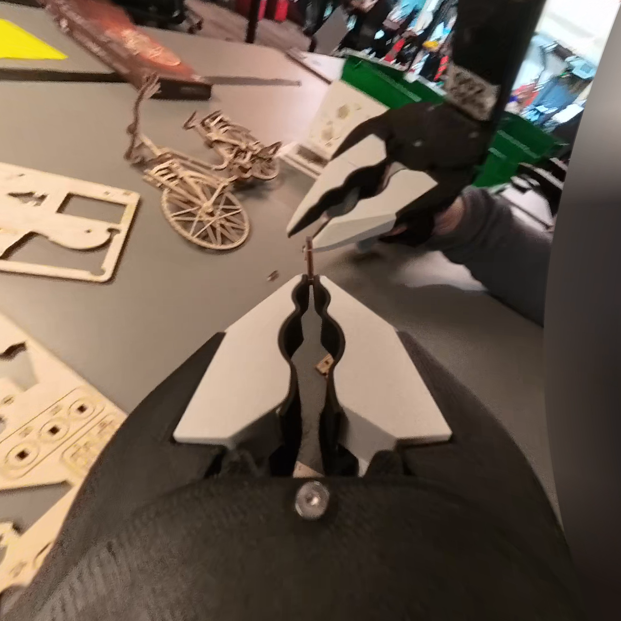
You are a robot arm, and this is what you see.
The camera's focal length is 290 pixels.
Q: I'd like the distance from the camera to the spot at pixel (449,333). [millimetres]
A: 264 millimetres
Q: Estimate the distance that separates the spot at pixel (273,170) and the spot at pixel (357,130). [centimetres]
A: 12.9 centimetres
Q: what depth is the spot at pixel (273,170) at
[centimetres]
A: 31.6 centimetres
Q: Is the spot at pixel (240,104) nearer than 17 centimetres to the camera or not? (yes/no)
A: no
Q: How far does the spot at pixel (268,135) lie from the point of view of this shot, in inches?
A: 14.9 inches
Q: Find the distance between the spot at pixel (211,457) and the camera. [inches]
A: 2.4 inches
